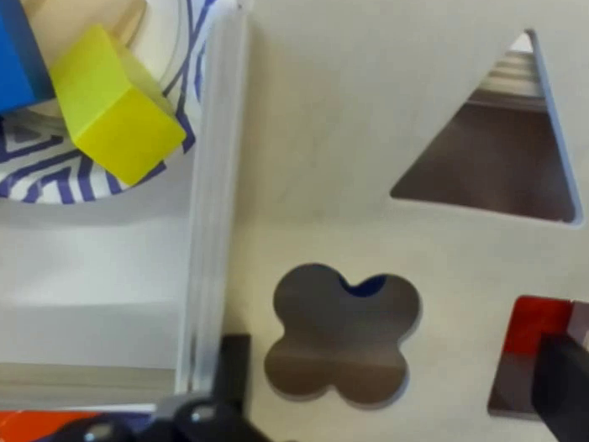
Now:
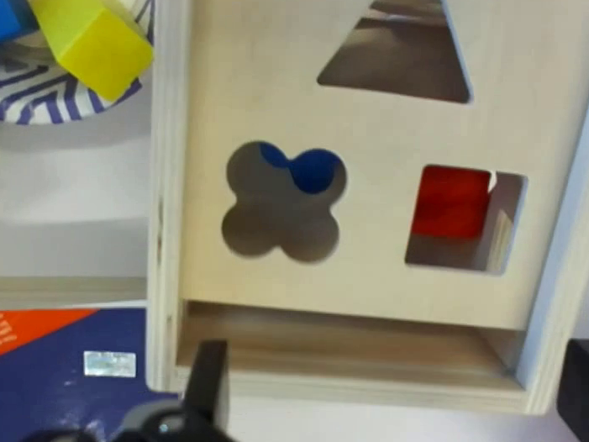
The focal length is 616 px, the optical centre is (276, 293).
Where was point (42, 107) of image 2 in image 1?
[52, 186]
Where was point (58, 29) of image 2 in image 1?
[76, 102]
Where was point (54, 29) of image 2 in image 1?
[72, 102]
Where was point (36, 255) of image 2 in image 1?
[36, 341]
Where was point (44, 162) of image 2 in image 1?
[51, 240]
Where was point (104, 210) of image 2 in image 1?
[116, 295]
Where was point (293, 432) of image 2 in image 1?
out of view
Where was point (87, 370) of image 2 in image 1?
out of view
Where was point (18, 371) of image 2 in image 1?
out of view
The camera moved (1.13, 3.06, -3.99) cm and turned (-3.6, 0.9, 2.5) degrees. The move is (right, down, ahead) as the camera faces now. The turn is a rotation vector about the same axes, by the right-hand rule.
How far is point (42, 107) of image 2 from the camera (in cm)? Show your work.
Same point in image 1: (52, 186)
Lens distortion: small
With the camera's turn undone = (52, 186) rotated by (3.6, -0.9, -2.5) degrees = (33, 155)
Shift in y = 155 - 107 = 48 px
Pixels from centre = 155 - 293 = -138 px
Depth = (focal length × move down - pixels from centre × move ahead) / shift = (616 × 3.06 - (-138) × (-3.99)) / 48 = (1884.96 - 550.62) / 48 = 1334.34 / 48 = 27.8 cm
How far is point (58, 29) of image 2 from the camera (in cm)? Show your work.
Same point in image 1: (76, 102)
Lens distortion: small
With the camera's turn undone = (76, 102) rotated by (3.6, -0.9, -2.5) degrees = (52, 67)
Shift in y = 67 - 29 = 38 px
Pixels from centre = 67 - 293 = -226 px
Depth = (focal length × move down - pixels from centre × move ahead) / shift = (616 × 3.06 - (-226) × (-3.99)) / 38 = (1884.96 - 901.74) / 38 = 983.22 / 38 = 25.9 cm
